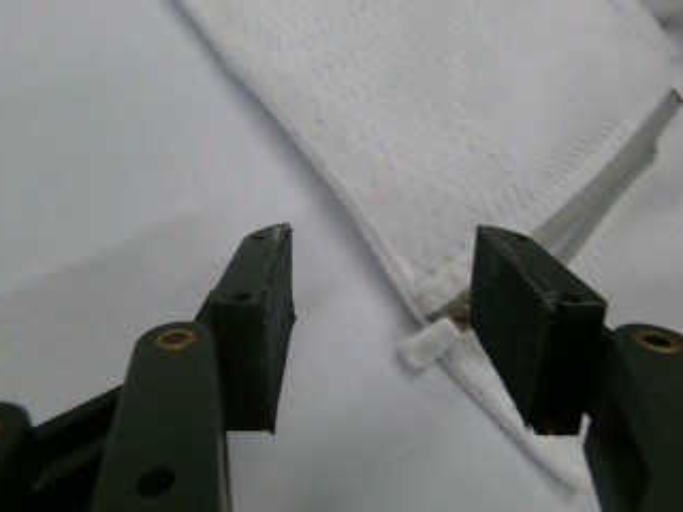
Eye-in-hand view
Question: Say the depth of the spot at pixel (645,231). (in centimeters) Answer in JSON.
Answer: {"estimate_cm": 22.6}

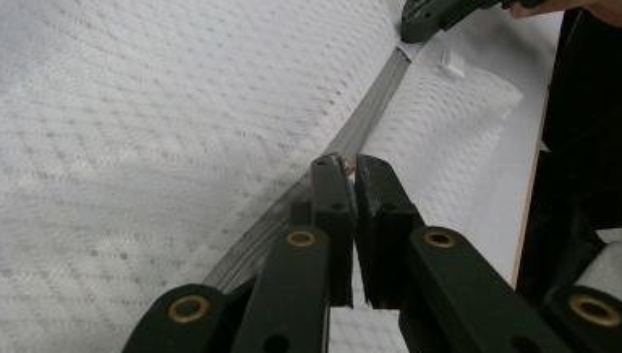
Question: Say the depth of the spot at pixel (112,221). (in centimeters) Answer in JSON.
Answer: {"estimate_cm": 10.4}

